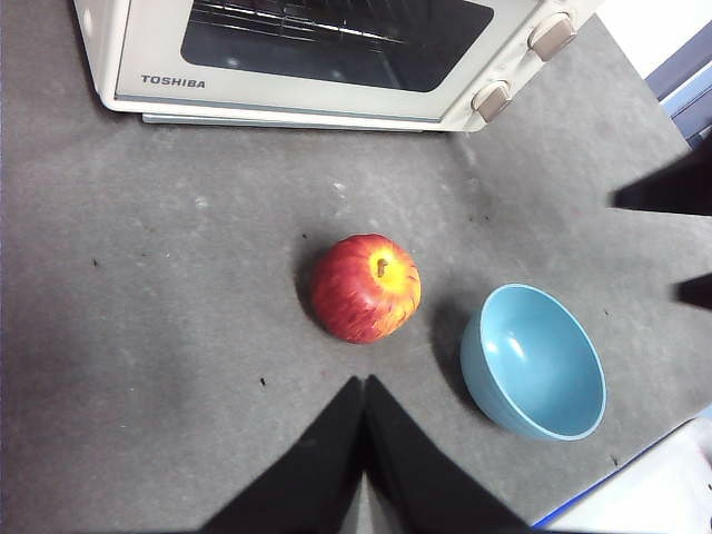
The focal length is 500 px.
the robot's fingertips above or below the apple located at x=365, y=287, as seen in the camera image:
Below.
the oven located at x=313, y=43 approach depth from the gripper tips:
279 millimetres.
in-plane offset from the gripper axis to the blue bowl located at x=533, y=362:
Right by 143 millimetres, down by 155 millimetres.
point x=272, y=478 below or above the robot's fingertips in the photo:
Below.
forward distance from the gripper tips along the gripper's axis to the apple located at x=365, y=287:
195 millimetres.
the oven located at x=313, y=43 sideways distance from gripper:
Left by 36 millimetres.
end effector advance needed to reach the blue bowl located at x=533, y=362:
271 millimetres.
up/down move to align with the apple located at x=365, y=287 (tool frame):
Down by 55 millimetres.
